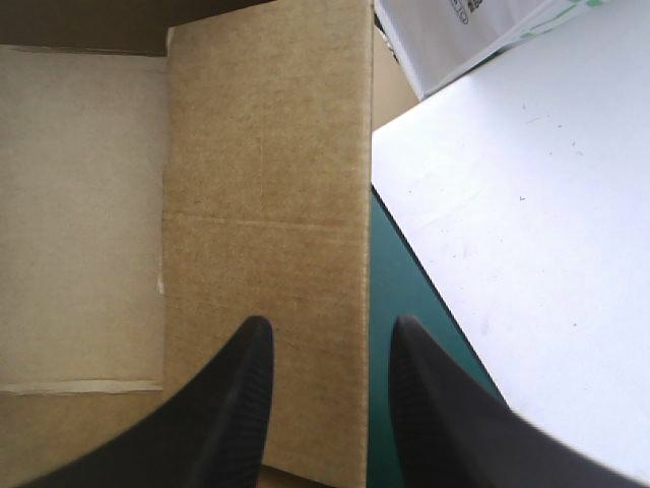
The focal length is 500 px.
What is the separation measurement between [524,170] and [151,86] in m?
0.217

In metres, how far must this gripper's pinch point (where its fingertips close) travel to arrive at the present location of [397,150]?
0.193

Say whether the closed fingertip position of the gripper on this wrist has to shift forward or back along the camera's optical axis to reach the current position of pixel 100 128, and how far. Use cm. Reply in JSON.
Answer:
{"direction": "forward", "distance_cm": 13.9}

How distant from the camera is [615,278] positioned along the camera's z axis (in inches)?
12.07

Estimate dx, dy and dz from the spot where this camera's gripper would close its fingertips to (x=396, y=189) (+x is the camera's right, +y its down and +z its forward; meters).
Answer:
(0.042, -0.050, 0.173)

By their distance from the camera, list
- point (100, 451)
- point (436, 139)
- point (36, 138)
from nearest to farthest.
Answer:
point (100, 451), point (36, 138), point (436, 139)

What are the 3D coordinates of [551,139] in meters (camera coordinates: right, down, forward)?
(0.138, -0.049, 0.305)

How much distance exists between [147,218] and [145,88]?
0.217 feet

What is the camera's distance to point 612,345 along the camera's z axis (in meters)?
0.306

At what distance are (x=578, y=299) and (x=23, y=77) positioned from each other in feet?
1.081

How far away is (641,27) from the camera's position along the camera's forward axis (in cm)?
31.0

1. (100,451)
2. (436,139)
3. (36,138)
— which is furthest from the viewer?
(436,139)

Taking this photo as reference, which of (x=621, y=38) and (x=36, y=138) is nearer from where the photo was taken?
(x=36, y=138)

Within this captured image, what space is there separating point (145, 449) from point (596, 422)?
0.315 meters

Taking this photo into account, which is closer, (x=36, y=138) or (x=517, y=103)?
(x=36, y=138)

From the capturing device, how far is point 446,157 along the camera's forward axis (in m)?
0.299

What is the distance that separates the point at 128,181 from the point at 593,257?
0.272 meters

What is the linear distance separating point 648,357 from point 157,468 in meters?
0.332

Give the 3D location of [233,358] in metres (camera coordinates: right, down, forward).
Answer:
(-0.017, 0.026, 0.096)

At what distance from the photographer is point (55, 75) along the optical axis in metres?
0.254

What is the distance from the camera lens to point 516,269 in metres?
0.301

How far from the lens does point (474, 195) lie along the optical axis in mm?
300

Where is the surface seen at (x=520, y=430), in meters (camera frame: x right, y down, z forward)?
(0.029, 0.031, 0.074)

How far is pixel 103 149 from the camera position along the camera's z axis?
0.858ft

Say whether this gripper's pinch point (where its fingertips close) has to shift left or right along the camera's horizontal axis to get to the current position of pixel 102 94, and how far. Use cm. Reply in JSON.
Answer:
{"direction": "left", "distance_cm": 11.4}

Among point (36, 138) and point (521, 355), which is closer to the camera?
point (36, 138)

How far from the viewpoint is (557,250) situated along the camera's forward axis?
0.996 feet
